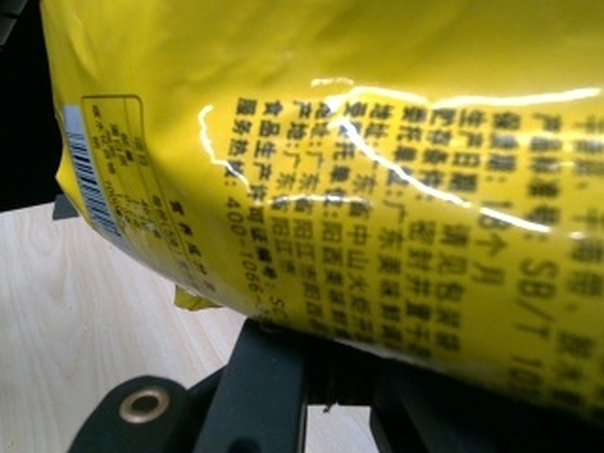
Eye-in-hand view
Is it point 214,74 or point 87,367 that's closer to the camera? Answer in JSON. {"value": "point 214,74"}
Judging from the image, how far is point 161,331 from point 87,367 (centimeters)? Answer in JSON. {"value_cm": 4}
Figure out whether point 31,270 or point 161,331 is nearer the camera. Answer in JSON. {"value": "point 161,331"}
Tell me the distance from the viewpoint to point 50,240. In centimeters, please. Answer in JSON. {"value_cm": 32}
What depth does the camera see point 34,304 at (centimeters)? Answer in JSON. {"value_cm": 26}
